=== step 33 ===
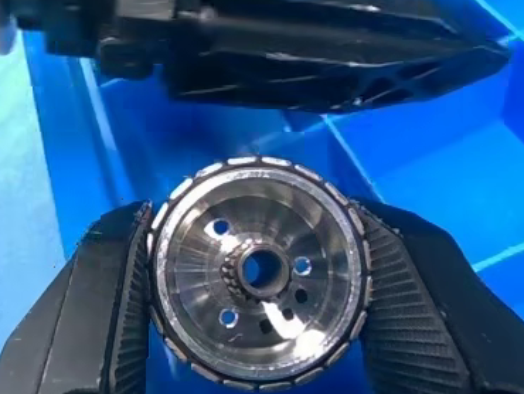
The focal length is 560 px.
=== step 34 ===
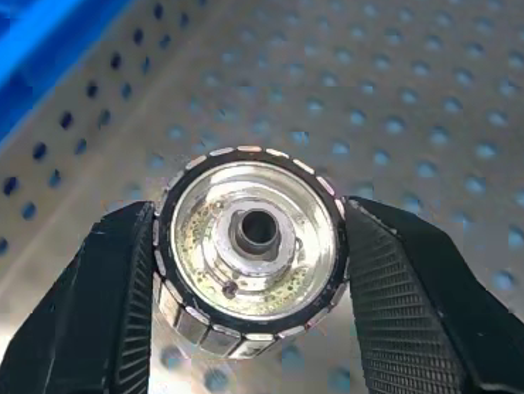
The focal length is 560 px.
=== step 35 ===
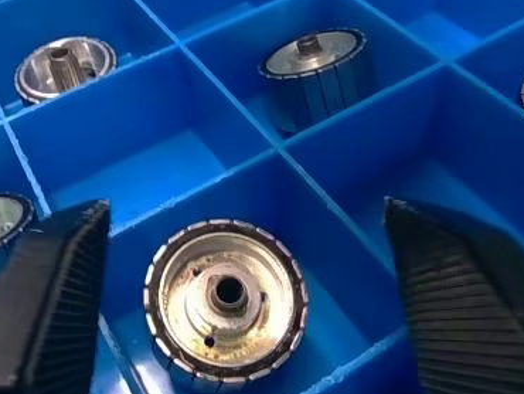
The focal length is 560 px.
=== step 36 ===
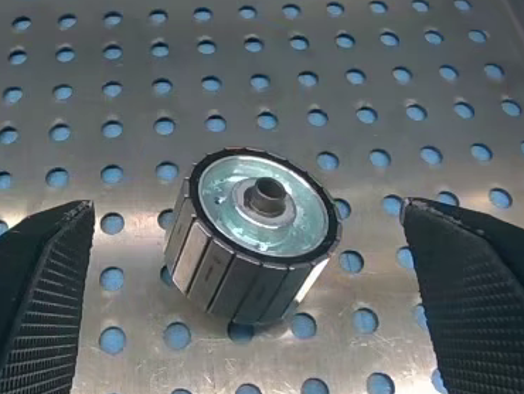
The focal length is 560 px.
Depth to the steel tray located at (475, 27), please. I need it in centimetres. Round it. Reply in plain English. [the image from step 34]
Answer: Close to 25 cm.
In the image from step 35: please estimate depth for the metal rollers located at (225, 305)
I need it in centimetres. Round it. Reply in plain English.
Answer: It's about 13 cm away.
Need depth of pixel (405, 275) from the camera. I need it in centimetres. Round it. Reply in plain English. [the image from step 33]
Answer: It's about 8 cm away.
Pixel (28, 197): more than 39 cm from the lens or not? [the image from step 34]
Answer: No
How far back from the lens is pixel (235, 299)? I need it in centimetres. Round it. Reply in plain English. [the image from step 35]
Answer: About 14 cm.
